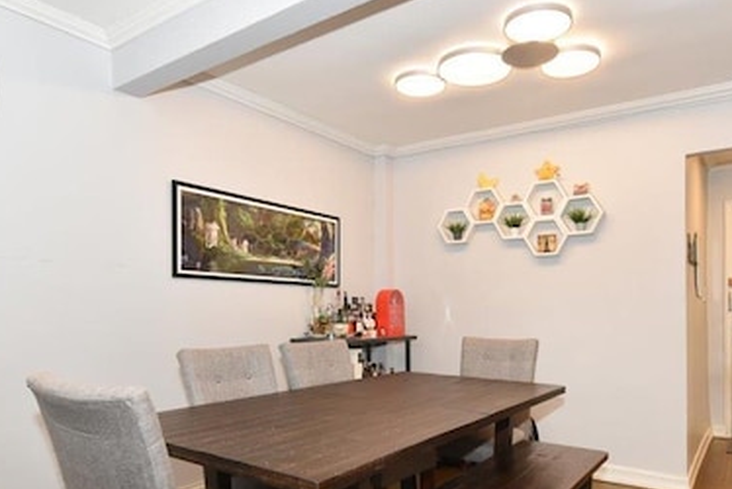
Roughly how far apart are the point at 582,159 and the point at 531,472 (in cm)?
236

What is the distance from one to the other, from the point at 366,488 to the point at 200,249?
70.1 inches

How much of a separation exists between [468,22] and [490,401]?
1.74 meters

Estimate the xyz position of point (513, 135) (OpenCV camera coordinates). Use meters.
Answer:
(1.10, -0.78, 4.07)

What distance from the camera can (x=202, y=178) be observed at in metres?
3.25

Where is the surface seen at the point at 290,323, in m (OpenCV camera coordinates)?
(-0.51, 0.56, 3.70)

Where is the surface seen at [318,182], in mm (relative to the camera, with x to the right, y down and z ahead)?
(-347, -436, 4060)

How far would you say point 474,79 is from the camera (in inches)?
112

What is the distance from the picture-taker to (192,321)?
122 inches

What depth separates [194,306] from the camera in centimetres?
313

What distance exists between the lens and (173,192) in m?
3.08

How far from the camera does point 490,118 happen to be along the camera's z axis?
3.90 m

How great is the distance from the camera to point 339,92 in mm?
3487

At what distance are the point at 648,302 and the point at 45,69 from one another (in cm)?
358

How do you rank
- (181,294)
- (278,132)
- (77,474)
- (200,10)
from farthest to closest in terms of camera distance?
(278,132)
(181,294)
(200,10)
(77,474)

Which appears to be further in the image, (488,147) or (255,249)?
(488,147)

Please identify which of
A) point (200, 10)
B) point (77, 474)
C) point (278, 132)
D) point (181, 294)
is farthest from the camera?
point (278, 132)

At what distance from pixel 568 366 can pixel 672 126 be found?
5.55ft

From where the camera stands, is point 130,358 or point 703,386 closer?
point 130,358

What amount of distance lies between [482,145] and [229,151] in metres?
1.91

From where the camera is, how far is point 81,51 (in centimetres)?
278

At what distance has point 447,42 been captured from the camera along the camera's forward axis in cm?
281
